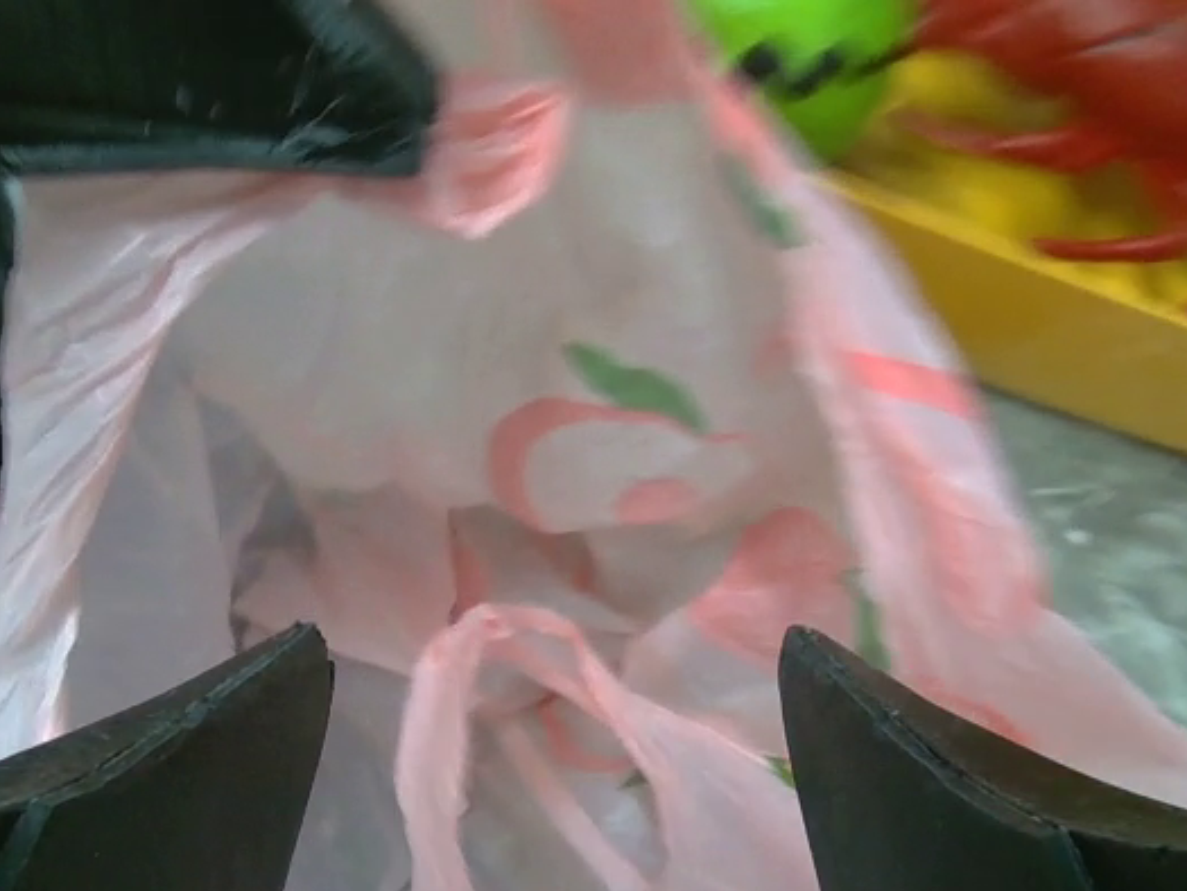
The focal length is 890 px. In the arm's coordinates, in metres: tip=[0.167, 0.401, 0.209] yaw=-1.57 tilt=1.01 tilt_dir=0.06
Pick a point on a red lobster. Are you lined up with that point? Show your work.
Red lobster: at (1176, 89)
Going straight down, the gripper lands at: (616, 655)
Offset right in the image ≈ 0.177 m
Offset up in the image ≈ 0.173 m
Image right, in the arm's axes = (cos(yaw), sin(yaw)) = (cos(-1.57), sin(-1.57)) = (0.001, -1.000)
Image up, in the arm's axes = (-sin(yaw), cos(yaw)) = (1.000, 0.001)
Move = offset right × image right + offset up × image up = 0.177 × (0.001, -1.000) + 0.173 × (1.000, 0.001) = (0.173, -0.177) m
Target = tip + move = (0.167, 0.401) + (0.173, -0.177) = (0.340, 0.224) m
Length of the move = √(0.173² + (-0.177)²) = 0.248 m
Lined up (within 0.02 m)? 0.248 ≥ 0.02, so no
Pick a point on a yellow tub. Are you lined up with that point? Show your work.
Yellow tub: at (1095, 340)
Going straight down, the gripper lands at: (616, 655)
Offset right in the image ≈ 0.141 m
Offset up in the image ≈ 0.088 m
Image right, in the arm's axes = (cos(yaw), sin(yaw)) = (cos(-1.57), sin(-1.57)) = (0.001, -1.000)
Image up, in the arm's axes = (-sin(yaw), cos(yaw)) = (1.000, 0.001)
Move = offset right × image right + offset up × image up = 0.141 × (0.001, -1.000) + 0.088 × (1.000, 0.001) = (0.088, -0.141) m
Target = tip + move = (0.167, 0.401) + (0.088, -0.141) = (0.255, 0.260) m
Length of the move = √(0.088² + (-0.141)²) = 0.166 m
Lined up (within 0.02 m)? 0.166 ≥ 0.02, so no
